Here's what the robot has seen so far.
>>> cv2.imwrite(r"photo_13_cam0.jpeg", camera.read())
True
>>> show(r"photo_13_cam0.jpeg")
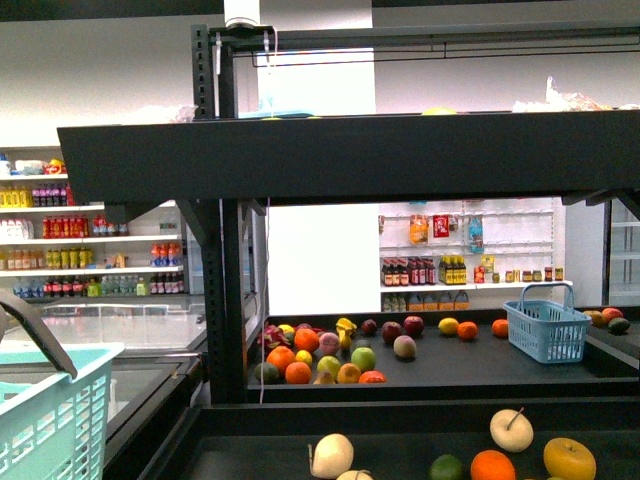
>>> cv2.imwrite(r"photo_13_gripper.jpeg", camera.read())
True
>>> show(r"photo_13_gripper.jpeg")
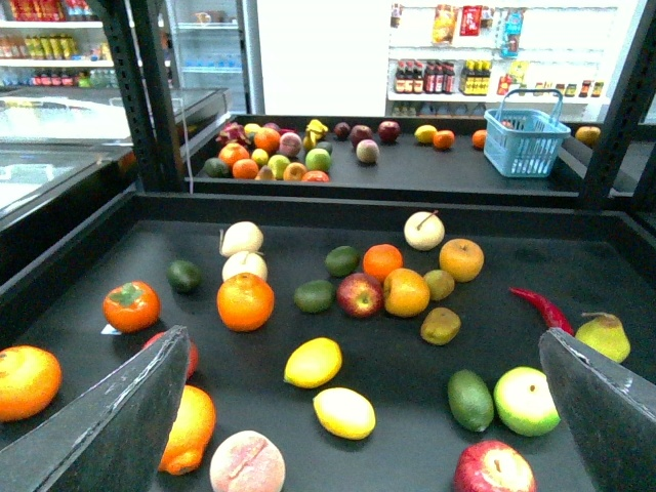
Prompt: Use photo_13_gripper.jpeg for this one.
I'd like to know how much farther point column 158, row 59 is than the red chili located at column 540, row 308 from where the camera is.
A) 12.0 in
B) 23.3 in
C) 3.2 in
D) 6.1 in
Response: D

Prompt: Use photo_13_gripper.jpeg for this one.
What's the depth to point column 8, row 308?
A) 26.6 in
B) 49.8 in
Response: A

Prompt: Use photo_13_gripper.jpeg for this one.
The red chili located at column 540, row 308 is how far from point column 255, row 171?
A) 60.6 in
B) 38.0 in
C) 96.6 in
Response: B

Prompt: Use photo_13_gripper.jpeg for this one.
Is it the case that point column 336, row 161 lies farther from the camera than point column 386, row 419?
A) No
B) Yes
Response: B

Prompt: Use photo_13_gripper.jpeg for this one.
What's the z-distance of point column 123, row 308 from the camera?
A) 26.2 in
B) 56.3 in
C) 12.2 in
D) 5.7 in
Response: A

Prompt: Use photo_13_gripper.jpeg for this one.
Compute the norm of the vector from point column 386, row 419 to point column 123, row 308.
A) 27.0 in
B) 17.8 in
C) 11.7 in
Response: B

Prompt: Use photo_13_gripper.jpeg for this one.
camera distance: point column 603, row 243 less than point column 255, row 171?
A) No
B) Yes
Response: B

